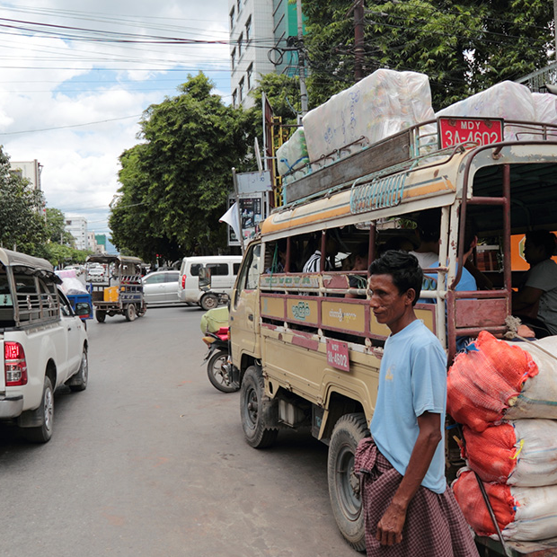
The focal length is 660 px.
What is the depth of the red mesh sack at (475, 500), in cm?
282.0
